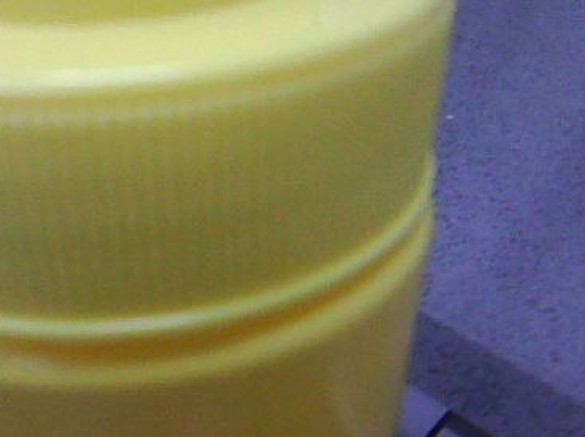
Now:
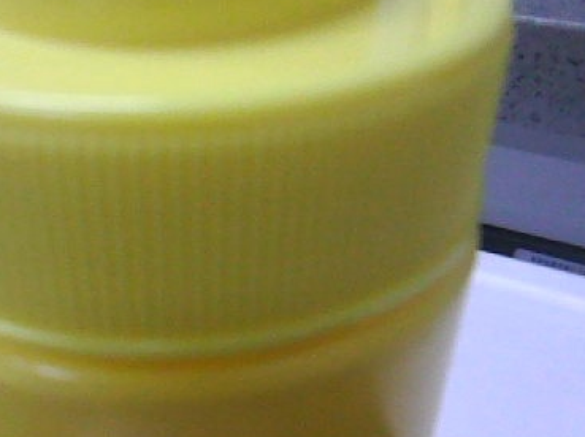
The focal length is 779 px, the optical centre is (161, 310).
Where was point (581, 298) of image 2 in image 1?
out of view
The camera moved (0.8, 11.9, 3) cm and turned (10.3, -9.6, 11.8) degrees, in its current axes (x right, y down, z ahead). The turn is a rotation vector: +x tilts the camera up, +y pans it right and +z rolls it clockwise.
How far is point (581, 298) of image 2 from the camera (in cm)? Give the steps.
Match in image 1: out of view, so can't triangulate
Depth by eye ~ 30.1 cm
